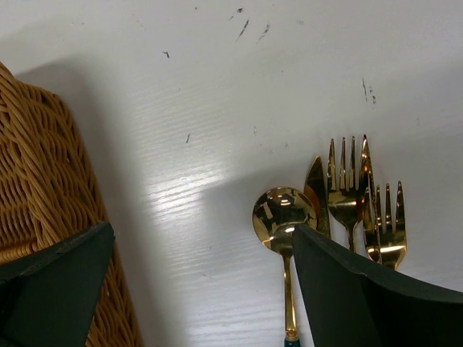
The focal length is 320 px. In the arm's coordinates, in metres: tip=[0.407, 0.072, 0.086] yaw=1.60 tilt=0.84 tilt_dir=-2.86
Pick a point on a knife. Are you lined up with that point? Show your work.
Knife: pixel (314, 186)
Going straight down, the gripper lands at: (232, 211)
Error right in the picture: about 0.053 m
Error up in the picture: about 0.018 m
Picture right, in the arm's axes = (cos(yaw), sin(yaw)) = (cos(1.60), sin(1.60)) = (-0.029, 1.000)
Picture up, in the arm's axes = (-sin(yaw), cos(yaw)) = (-1.000, -0.029)
Move = error right * picture right + error up * picture up = 0.053 * (-0.029, 1.000) + 0.018 * (-1.000, -0.029) = (-0.020, 0.052) m
New position = tip + move = (0.407, 0.072) + (-0.020, 0.052) = (0.387, 0.124) m
Distance to move = sqrt((-0.020)^2 + 0.052^2) = 0.056 m
Lined up (within 0.02 m)? 0.056 >= 0.02, so no
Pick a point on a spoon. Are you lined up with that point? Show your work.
Spoon: pixel (283, 207)
Going straight down, the gripper lands at: (232, 211)
Error right in the picture: about 0.035 m
Error up in the picture: about 0.007 m
Picture right, in the arm's axes = (cos(yaw), sin(yaw)) = (cos(1.60), sin(1.60)) = (-0.029, 1.000)
Picture up, in the arm's axes = (-sin(yaw), cos(yaw)) = (-1.000, -0.029)
Move = error right * picture right + error up * picture up = 0.035 * (-0.029, 1.000) + 0.007 * (-1.000, -0.029) = (-0.008, 0.035) m
New position = tip + move = (0.407, 0.072) + (-0.008, 0.035) = (0.399, 0.107) m
Distance to move = sqrt((-0.008)^2 + 0.035^2) = 0.036 m
Lined up (within 0.02 m)? 0.036 >= 0.02, so no
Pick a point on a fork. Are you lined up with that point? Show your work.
Fork: pixel (344, 199)
Going straight down, the gripper lands at: (232, 211)
Error right in the picture: about 0.070 m
Error up in the picture: about 0.010 m
Picture right, in the arm's axes = (cos(yaw), sin(yaw)) = (cos(1.60), sin(1.60)) = (-0.029, 1.000)
Picture up, in the arm's axes = (-sin(yaw), cos(yaw)) = (-1.000, -0.029)
Move = error right * picture right + error up * picture up = 0.070 * (-0.029, 1.000) + 0.010 * (-1.000, -0.029) = (-0.012, 0.070) m
New position = tip + move = (0.407, 0.072) + (-0.012, 0.070) = (0.395, 0.142) m
Distance to move = sqrt((-0.012)^2 + 0.070^2) = 0.071 m
Lined up (within 0.02 m)? 0.071 >= 0.02, so no
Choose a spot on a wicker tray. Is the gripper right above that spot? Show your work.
Wicker tray: pixel (35, 150)
Going straight down, the gripper lands at: (232, 211)
Error right in the picture: about -0.103 m
Error up in the picture: about 0.040 m
Picture right, in the arm's axes = (cos(yaw), sin(yaw)) = (cos(1.60), sin(1.60)) = (-0.029, 1.000)
Picture up, in the arm's axes = (-sin(yaw), cos(yaw)) = (-1.000, -0.029)
Move = error right * picture right + error up * picture up = -0.103 * (-0.029, 1.000) + 0.040 * (-1.000, -0.029) = (-0.037, -0.104) m
New position = tip + move = (0.407, 0.072) + (-0.037, -0.104) = (0.370, -0.032) m
Distance to move = sqrt((-0.037)^2 + (-0.104)^2) = 0.110 m
Lined up (within 0.02 m)? 0.110 >= 0.02, so no
